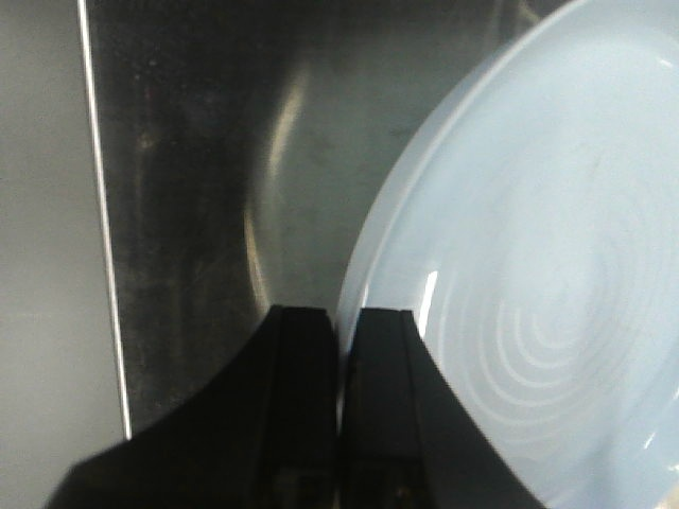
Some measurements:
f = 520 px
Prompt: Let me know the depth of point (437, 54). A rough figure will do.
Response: Point (437, 54) sits about 20 centimeters away.

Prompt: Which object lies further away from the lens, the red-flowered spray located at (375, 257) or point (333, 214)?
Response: I don't see any red-flowered spray in this image.

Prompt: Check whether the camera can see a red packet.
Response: No

